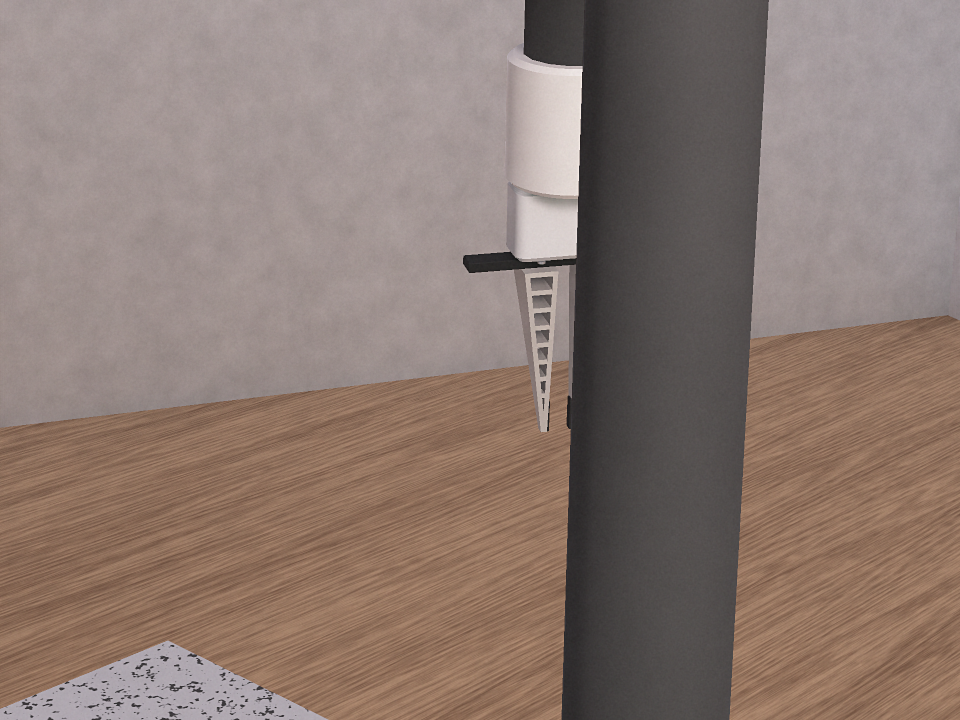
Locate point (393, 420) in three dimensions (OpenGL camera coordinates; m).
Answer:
(-0.163, -0.114, -3.580)

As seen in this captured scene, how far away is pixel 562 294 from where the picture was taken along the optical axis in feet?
12.793

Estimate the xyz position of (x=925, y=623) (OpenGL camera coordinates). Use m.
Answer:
(0.654, -0.387, -2.793)

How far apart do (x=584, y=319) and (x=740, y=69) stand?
87mm

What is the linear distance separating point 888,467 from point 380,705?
1.257 metres

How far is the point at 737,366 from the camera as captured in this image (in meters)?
0.570

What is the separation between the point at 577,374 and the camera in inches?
22.81

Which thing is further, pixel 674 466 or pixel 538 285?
pixel 538 285

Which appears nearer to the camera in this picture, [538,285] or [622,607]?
[622,607]

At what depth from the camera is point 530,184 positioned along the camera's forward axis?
1.057 m

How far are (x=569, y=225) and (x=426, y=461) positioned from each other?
7.601 ft

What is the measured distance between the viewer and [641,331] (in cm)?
55.8

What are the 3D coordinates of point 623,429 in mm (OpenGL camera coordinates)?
(43, -21, -567)

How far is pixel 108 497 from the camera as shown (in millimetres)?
3190

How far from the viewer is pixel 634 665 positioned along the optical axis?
582 mm

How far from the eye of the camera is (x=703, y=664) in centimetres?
58.7

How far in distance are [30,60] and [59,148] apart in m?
0.165

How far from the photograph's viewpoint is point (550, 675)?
8.573 ft

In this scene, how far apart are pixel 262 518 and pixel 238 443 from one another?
355 mm

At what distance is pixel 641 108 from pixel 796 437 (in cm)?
304.9

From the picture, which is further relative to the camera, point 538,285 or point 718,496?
point 538,285
